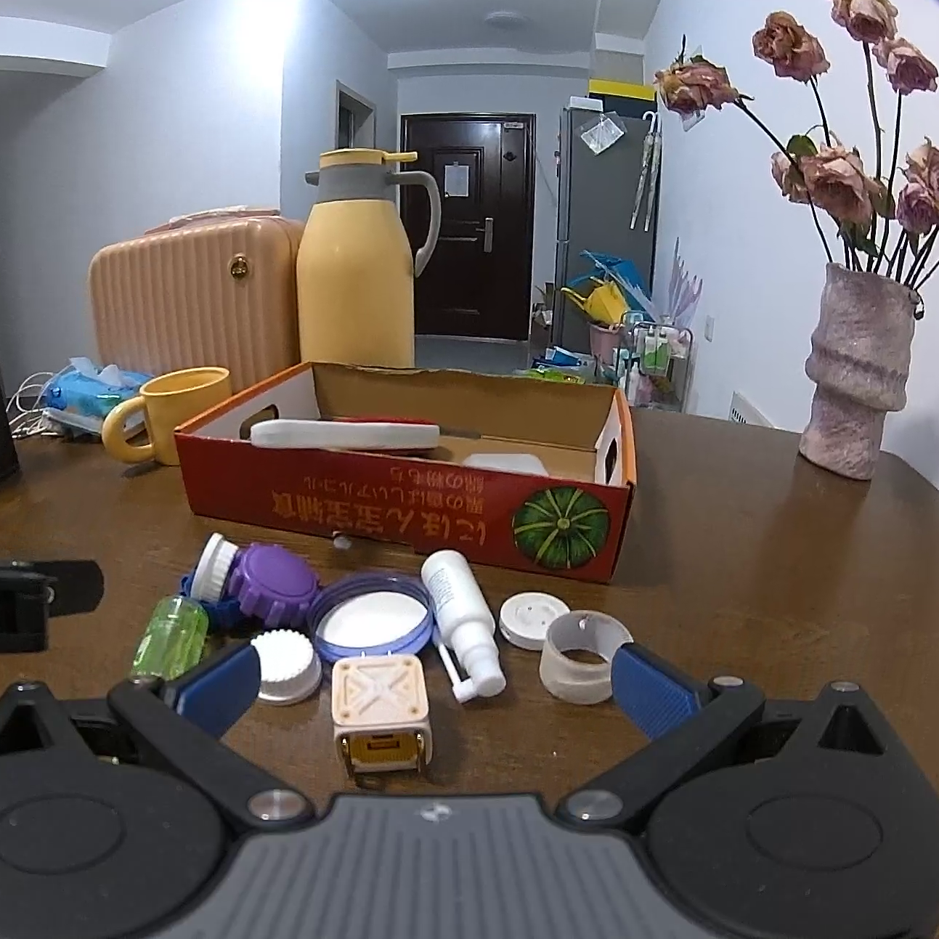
Query: A vertical partition drawn in the image halfway between the green bottle at pixel <168, 652> and the cream cube-shaped gadget splits the picture in two. Which part holds the green bottle at pixel <168, 652>: right or left?
Result: Left.
Query: A tray lid slides in from the camera's right side. Which is hidden last: the cream cube-shaped gadget or the green bottle at pixel <168, 652>?
Result: The green bottle.
